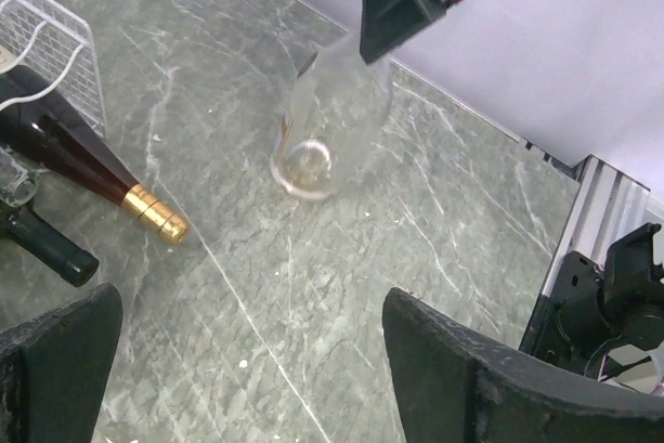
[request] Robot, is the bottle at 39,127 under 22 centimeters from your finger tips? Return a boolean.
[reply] False
